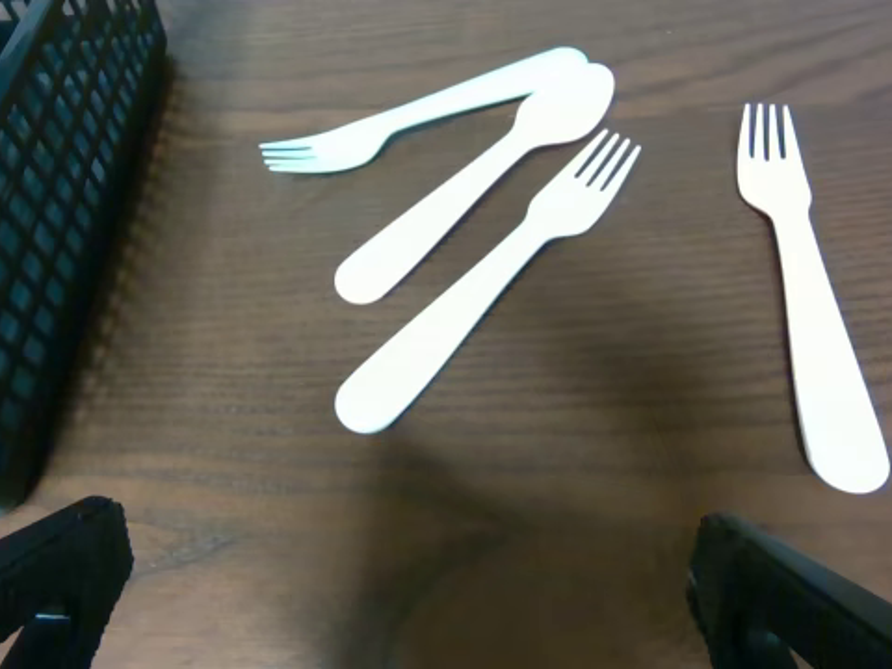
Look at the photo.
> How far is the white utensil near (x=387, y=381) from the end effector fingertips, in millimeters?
Looks like 121 millimeters.
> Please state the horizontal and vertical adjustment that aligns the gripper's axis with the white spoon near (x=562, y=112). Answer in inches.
Shift 2.8 inches right and 1.9 inches up.
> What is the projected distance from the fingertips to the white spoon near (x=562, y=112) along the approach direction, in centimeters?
22.1 centimeters ahead.
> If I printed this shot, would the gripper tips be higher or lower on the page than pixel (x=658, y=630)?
The gripper tips are higher in the shot.
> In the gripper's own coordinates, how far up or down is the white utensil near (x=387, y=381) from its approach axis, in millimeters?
The gripper should go 34 millimeters down.
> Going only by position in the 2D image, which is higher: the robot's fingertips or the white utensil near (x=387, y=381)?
The white utensil near (x=387, y=381) is higher in the 2D image.
